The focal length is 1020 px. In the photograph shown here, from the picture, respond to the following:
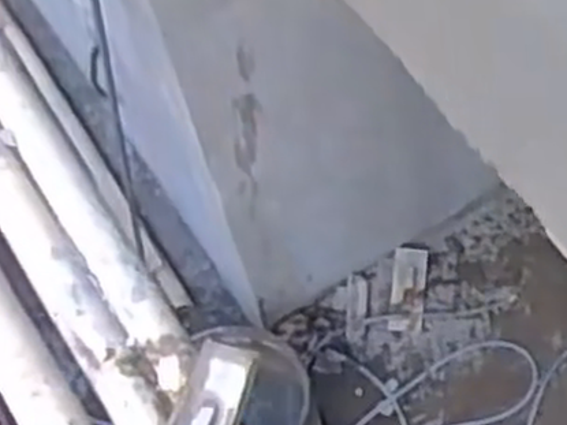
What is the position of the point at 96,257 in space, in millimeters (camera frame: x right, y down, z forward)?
(-291, 72, 1685)

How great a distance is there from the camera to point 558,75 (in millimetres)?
966

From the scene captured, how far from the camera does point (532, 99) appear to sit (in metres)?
1.04

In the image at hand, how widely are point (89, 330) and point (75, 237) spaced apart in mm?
160

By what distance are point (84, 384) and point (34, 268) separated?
218 mm

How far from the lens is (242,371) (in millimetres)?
1575

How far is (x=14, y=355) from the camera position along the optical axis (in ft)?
5.29

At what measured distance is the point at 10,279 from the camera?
1.69 meters

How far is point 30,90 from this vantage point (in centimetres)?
193.9

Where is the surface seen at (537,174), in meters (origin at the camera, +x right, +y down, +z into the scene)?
(0.284, -0.043, 1.120)

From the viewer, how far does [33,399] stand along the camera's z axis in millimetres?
1564

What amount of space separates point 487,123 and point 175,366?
0.68 meters

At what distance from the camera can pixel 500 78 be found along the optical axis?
1.07 meters

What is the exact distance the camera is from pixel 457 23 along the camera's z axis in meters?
1.08

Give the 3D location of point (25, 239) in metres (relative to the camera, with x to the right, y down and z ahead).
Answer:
(-0.407, 0.045, 1.721)
